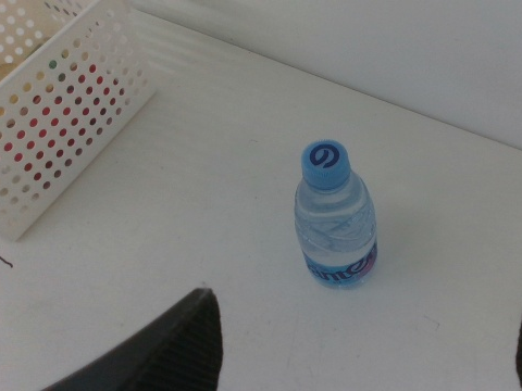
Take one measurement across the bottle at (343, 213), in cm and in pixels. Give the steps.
True size: about 6.1 cm
Edges: (295, 213), (374, 213)
Apparent size = 374 - 295 = 79 px
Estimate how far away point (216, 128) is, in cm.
54.9
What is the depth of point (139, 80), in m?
0.55
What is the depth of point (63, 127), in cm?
47.9
